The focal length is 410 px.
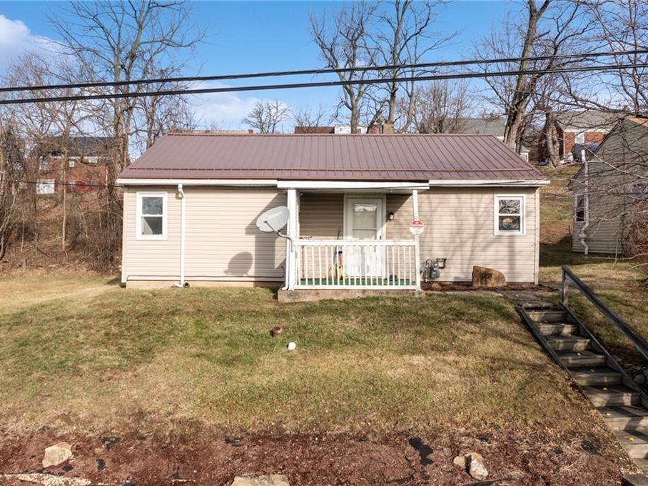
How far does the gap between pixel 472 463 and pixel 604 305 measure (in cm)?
362

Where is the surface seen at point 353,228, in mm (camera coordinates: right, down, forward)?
(764, -369, 10547)

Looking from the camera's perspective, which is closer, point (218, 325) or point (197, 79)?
point (197, 79)

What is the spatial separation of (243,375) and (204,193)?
584cm

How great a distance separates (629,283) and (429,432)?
8.12 metres

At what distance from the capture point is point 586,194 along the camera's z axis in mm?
5988

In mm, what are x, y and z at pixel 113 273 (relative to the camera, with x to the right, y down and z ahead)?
(-8775, 1283, 16782)

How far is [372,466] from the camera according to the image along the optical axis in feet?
13.4

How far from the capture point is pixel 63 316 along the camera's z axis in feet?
24.6

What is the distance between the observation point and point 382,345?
6.43 meters

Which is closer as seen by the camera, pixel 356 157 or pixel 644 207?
pixel 644 207

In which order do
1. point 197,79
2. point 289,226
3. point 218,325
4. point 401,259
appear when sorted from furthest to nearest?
point 401,259, point 289,226, point 218,325, point 197,79

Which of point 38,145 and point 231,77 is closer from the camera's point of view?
point 231,77

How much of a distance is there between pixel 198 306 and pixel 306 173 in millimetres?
4256

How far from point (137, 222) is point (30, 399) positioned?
226 inches

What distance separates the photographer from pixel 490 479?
3959mm

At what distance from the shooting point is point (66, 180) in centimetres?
1947

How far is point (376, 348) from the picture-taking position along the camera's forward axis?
6.33 meters

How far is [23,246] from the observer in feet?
61.1

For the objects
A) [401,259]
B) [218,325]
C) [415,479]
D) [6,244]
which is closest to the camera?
[415,479]

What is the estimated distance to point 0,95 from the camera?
695 inches

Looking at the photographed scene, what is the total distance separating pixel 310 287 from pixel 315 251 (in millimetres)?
1917

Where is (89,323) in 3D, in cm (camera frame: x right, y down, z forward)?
(-416, 143, 713)
